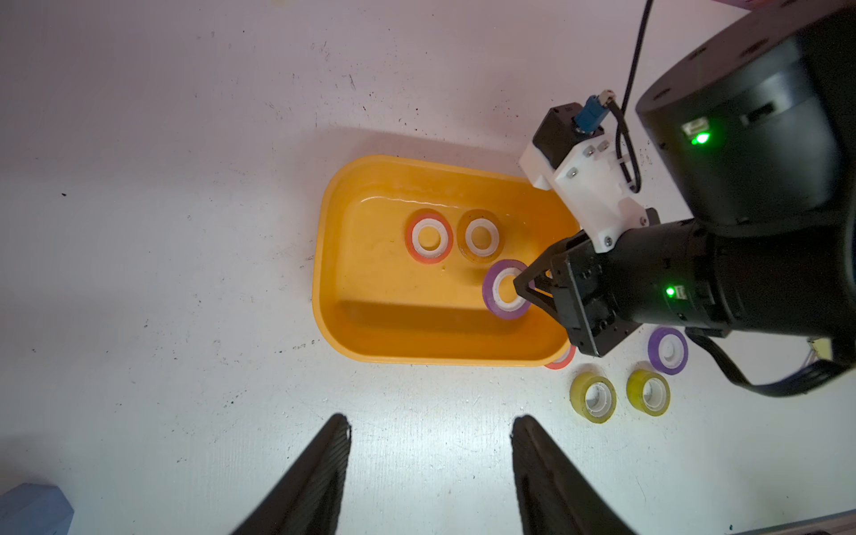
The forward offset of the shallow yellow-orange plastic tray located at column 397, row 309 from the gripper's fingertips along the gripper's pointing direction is twenty centimetres.
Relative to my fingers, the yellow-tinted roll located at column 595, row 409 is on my right.
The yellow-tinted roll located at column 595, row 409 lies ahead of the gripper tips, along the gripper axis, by seventeen centimetres.
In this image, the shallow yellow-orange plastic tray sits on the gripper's left.
